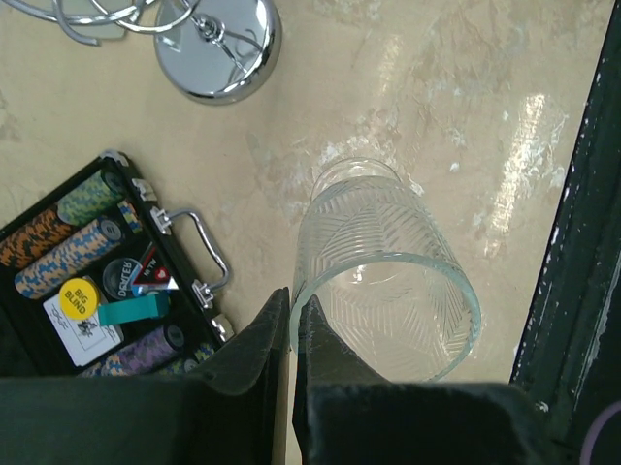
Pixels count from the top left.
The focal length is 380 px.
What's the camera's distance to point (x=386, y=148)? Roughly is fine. 40 cm
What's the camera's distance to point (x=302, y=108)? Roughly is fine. 42 cm
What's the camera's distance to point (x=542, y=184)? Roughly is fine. 38 cm
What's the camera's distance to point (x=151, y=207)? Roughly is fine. 43 cm
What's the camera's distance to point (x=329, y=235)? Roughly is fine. 14 cm
